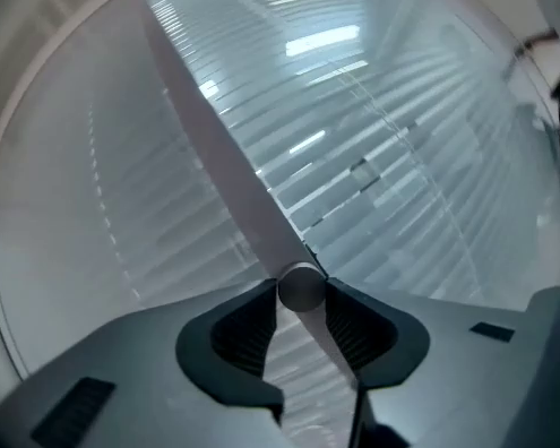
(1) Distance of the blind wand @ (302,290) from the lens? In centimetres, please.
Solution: About 10.2 cm from the camera.
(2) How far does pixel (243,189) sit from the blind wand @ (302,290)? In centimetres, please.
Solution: Somewhere around 7.2 cm.
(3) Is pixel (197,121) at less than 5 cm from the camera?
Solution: Nope.
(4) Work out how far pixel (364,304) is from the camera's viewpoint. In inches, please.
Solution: It's 2.7 in away.
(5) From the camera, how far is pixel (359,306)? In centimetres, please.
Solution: Roughly 7.3 cm from the viewpoint.
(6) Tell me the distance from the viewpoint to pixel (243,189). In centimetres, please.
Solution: Depth: 10.7 cm.
